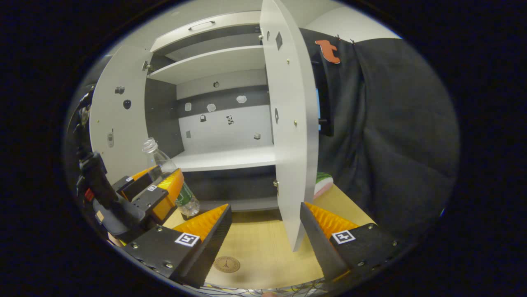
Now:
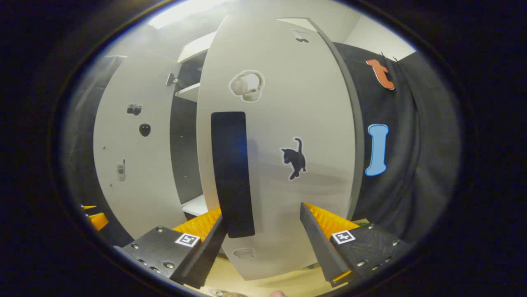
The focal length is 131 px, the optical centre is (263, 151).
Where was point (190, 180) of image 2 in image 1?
[161, 144]
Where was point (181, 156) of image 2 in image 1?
[153, 124]
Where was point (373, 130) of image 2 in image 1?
hidden
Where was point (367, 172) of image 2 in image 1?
hidden
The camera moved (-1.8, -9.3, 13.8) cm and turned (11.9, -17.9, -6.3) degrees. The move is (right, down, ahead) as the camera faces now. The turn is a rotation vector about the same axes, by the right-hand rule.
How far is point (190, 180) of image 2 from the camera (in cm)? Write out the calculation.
Match in image 1: (161, 144)
Lens distortion: too large to triangulate
Depth by eye ~ 42.7 cm
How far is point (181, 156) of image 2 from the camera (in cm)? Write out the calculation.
Match in image 1: (153, 124)
Lens distortion: too large to triangulate
Depth by eye ~ 38.9 cm
